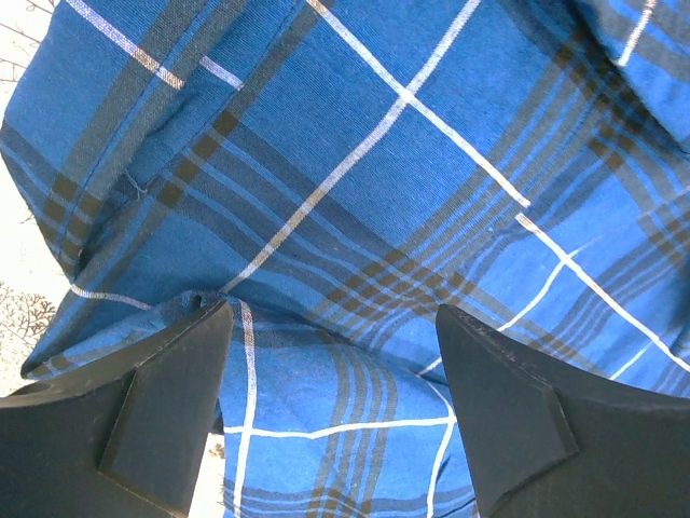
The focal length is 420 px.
claw tip to the plaid cloth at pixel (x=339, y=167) distance (inches): 2
